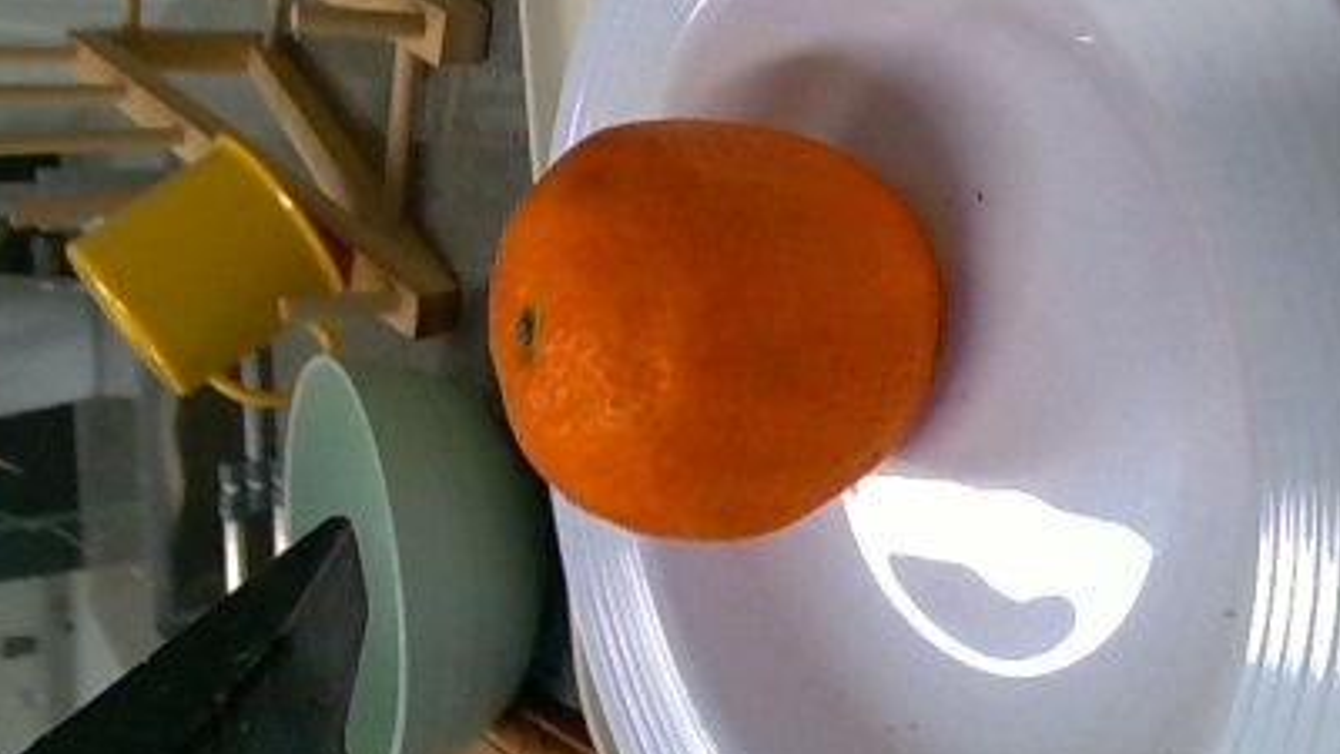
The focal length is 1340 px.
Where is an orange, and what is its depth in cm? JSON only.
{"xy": [711, 286], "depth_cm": 20.0}
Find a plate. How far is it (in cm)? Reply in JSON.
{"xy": [1066, 738], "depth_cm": 20.7}
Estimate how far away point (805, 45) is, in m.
0.258
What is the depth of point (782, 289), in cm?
20.3
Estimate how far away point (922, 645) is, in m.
0.241
